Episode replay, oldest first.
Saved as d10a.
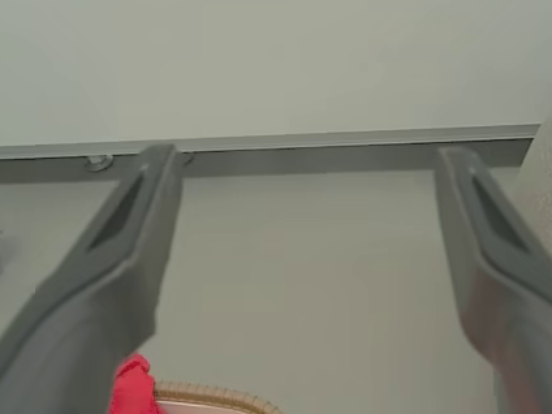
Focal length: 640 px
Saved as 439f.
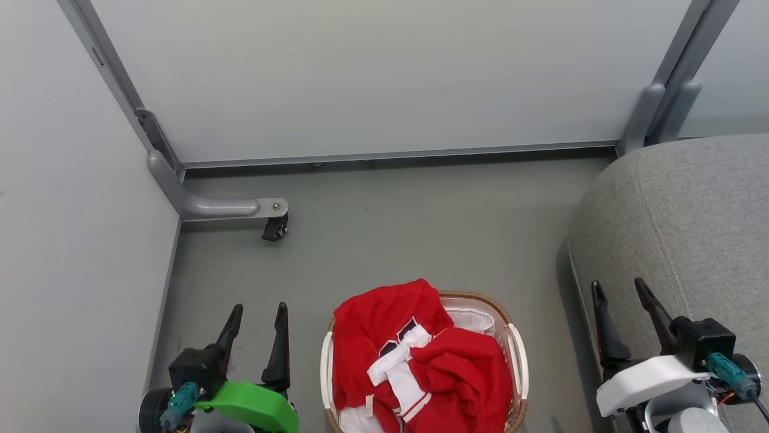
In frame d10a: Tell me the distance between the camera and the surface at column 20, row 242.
about 0.797 m
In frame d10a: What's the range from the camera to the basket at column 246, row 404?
about 0.437 m
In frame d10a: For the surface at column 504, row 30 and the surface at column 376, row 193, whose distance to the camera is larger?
the surface at column 376, row 193
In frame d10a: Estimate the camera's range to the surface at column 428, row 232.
about 0.724 m
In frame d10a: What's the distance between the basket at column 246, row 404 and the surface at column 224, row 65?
about 0.385 m
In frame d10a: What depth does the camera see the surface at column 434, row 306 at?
about 0.651 m
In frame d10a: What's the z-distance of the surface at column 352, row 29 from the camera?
about 0.652 m
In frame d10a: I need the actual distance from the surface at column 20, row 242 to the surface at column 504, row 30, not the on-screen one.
about 0.613 m
